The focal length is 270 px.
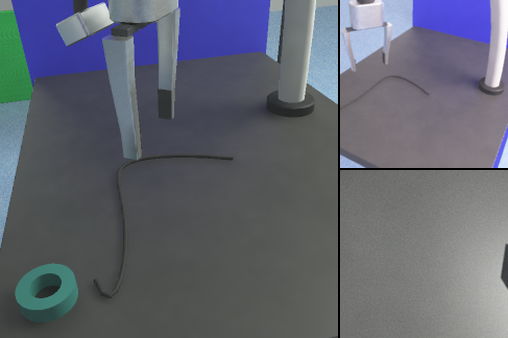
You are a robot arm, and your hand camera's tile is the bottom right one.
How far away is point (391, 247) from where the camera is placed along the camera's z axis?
0.25 meters

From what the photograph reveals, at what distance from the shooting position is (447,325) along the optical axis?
29.5 centimetres

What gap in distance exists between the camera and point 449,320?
29.2 cm

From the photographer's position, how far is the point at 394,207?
0.23 meters

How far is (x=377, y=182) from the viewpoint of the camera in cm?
22.2

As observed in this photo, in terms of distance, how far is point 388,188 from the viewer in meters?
0.23
